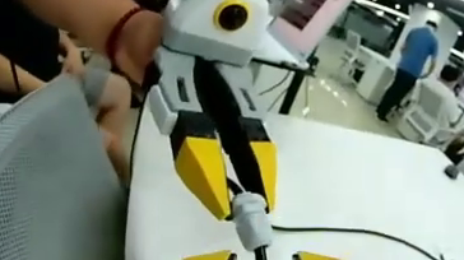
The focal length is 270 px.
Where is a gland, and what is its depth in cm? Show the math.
Pixel: (250, 222)
Opposite edges: (234, 226), (268, 214)
Span in pixels = sqrt((268 - 234)^2 + (226 - 214)^2) = 36 px
Real span: about 2.0 cm
Distance = focal length * real span / span in pixels = 270 * 2.0 / 36 = 15.0 cm
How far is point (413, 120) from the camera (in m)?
2.673
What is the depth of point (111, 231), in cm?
28.9
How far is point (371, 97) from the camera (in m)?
3.909
